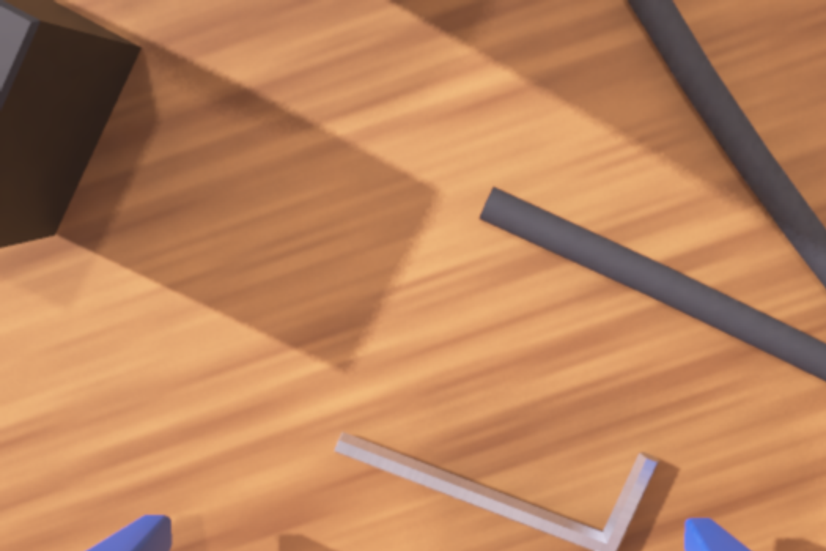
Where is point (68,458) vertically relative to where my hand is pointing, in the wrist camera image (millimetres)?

up: 9 millimeters

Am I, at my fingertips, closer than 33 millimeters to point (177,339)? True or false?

false

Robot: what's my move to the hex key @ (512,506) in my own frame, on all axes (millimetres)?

right: 15 millimeters, up: 0 millimeters and forward: 11 millimeters

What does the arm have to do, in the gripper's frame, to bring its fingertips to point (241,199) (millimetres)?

left: 35 millimeters, up: 60 millimeters and forward: 14 millimeters

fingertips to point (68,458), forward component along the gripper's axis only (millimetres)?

around 14 millimeters

